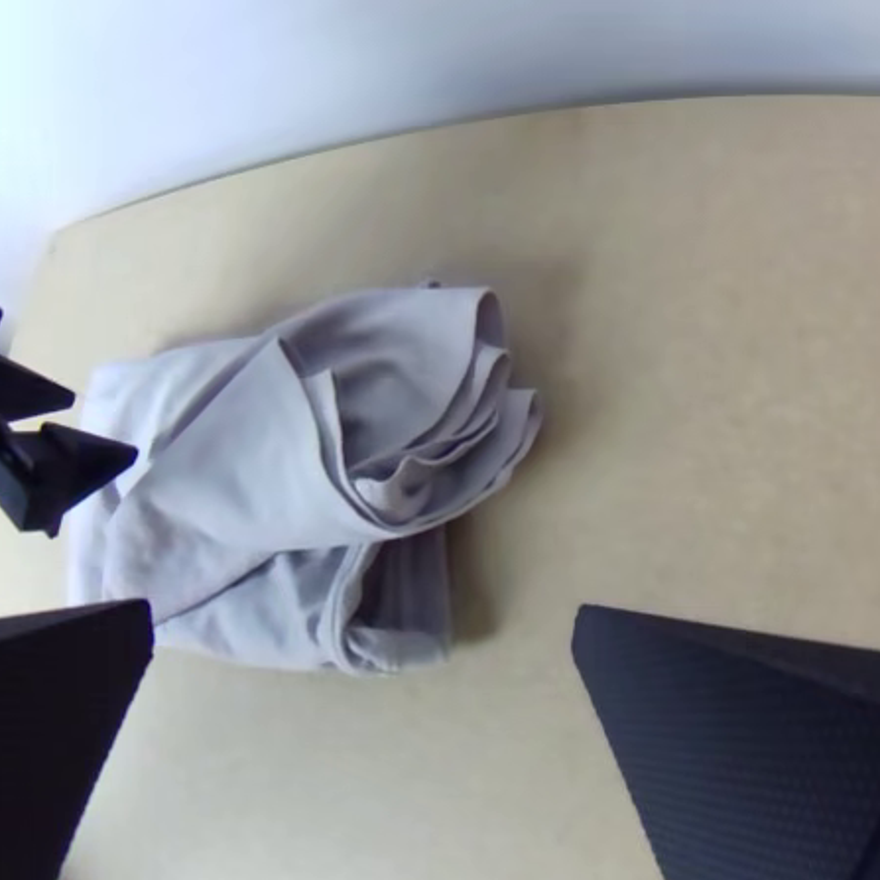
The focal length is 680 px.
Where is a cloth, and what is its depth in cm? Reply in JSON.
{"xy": [331, 430], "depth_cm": 28.2}
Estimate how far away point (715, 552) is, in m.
0.239
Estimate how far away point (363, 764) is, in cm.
30.1
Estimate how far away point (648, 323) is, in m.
0.281
